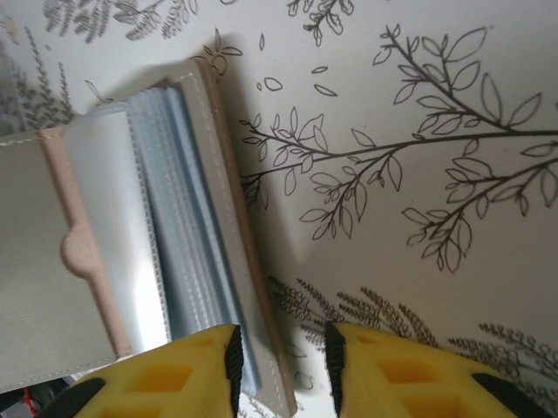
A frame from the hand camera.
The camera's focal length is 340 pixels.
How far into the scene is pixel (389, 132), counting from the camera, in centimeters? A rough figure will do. It's about 7 cm away.
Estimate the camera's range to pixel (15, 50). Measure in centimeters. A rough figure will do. That's 16 cm.
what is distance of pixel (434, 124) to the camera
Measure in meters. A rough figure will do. Maybe 0.06 m.
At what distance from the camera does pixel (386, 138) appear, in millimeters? 68 mm.
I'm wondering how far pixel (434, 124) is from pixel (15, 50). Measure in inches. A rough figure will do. About 7 in, straight-line.
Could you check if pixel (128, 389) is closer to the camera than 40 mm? no
